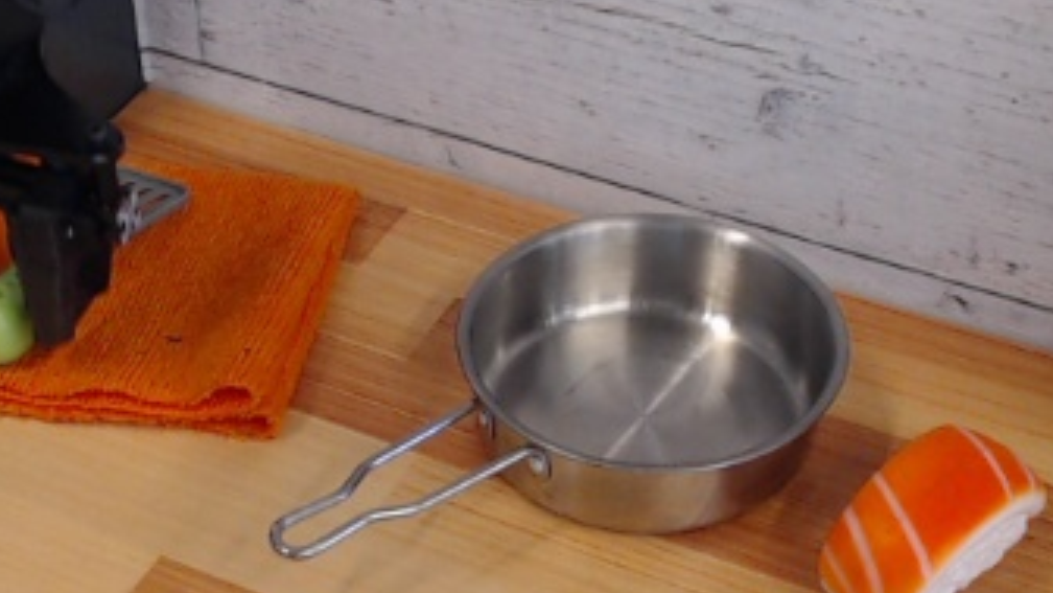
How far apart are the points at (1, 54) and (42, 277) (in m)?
0.054
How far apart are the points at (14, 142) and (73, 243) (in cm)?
3.0
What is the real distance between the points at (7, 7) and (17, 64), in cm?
1.5
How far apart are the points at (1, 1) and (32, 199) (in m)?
0.047
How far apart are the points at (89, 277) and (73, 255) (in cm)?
3.4
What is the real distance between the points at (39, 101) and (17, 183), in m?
0.021
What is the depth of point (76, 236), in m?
0.467
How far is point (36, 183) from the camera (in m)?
0.460
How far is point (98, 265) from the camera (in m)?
0.500
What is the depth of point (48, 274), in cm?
47.1
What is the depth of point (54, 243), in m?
0.461
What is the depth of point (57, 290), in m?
0.475
